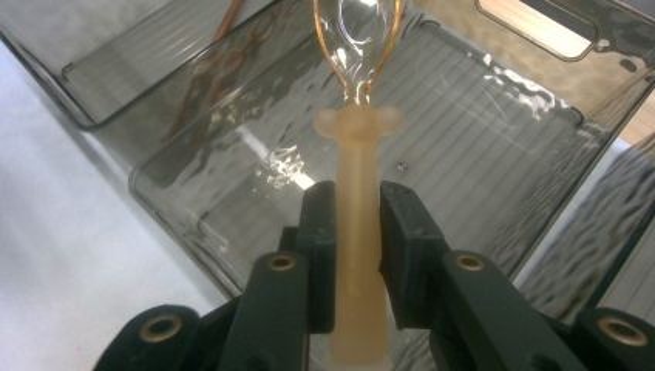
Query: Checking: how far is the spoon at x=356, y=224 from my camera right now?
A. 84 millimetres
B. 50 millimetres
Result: A.
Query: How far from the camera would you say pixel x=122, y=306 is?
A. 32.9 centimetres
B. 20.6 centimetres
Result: B.
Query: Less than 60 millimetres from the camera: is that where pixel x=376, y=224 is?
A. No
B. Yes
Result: A.
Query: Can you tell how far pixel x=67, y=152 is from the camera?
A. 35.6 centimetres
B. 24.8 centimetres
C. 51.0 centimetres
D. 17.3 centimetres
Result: B.
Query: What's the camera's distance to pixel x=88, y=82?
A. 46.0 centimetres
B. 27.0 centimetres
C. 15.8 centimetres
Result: B.
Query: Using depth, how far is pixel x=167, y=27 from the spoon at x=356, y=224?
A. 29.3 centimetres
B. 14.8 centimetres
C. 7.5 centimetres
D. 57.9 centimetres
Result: A.
